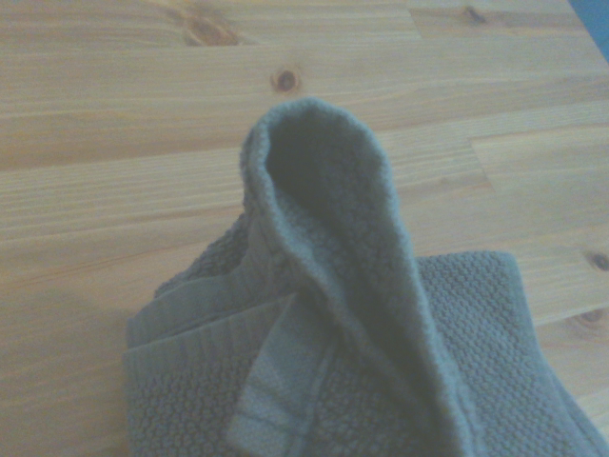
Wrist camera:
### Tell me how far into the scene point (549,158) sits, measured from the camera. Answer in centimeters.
Roughly 43.8 cm

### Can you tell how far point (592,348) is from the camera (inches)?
Roughly 14.5 in

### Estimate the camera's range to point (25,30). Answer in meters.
Roughly 0.354 m

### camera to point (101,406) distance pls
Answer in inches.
Roughly 10.6 in

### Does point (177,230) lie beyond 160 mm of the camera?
Yes

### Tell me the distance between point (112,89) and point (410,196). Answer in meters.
Roughly 0.200 m

